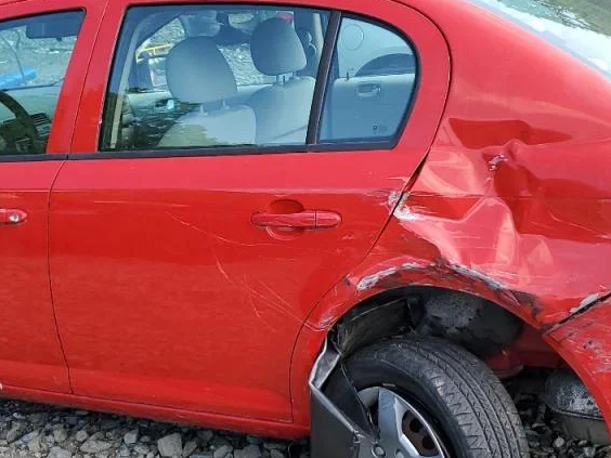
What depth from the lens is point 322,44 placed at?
3.37 m

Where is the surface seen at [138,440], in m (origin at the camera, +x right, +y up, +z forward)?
(-0.62, -0.79, 4.26)

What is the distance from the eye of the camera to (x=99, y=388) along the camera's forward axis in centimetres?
381

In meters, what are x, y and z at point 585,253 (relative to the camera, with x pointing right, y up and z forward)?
(0.71, -0.06, 2.94)

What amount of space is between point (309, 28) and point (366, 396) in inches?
42.7

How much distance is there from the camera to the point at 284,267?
331 centimetres

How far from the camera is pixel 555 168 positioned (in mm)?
2980

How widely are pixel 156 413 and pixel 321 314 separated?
793 mm

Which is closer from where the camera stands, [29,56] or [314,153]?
[314,153]

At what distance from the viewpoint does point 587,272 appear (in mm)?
2937

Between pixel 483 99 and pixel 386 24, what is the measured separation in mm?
394

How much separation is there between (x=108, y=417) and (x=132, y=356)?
2.84ft

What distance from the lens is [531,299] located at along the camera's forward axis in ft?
9.74

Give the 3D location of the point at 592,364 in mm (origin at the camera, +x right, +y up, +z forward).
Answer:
(736, -349, 2972)

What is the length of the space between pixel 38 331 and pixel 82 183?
57 cm

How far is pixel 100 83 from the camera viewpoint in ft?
12.1

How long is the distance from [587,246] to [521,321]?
405mm

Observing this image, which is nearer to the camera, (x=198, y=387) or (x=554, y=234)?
(x=554, y=234)

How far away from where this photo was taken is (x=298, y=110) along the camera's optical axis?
11.1 ft

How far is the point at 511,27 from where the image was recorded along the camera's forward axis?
10.5 feet

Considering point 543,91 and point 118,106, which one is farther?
point 118,106
